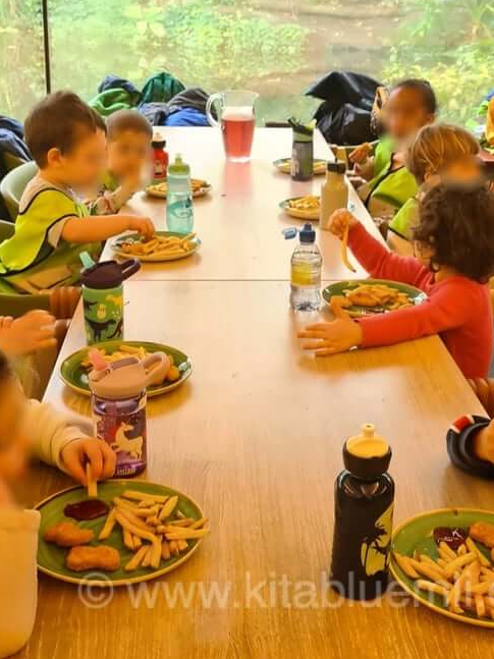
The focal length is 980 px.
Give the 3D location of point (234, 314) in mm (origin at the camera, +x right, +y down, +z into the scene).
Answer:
(-23, -30, 1898)

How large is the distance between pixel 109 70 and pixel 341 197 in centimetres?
245

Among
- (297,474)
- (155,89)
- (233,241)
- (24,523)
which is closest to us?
(24,523)

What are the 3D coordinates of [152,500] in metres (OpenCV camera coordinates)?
(-0.12, 0.21, 1.22)

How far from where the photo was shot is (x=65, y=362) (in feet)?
5.29

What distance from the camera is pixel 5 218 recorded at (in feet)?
11.9

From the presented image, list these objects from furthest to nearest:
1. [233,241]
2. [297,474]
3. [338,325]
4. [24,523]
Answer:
[233,241], [338,325], [297,474], [24,523]

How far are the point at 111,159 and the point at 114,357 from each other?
1445 mm

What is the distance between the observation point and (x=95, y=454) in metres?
1.25

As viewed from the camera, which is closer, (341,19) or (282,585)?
(282,585)

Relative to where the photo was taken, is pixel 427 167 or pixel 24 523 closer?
pixel 24 523

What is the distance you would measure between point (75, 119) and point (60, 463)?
4.42 ft

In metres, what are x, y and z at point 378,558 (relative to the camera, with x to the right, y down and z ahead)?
(0.14, 0.25, 1.05)

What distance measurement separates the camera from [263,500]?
1.25m

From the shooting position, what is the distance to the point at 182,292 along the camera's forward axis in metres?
2.01

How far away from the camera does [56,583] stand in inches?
42.9

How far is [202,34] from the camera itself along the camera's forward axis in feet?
14.9

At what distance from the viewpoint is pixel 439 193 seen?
1844 millimetres

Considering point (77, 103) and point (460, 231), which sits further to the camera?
point (77, 103)

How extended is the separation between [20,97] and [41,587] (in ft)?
12.4

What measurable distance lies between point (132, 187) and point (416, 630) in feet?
6.68

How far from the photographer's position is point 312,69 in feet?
15.3

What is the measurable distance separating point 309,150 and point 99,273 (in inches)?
56.2
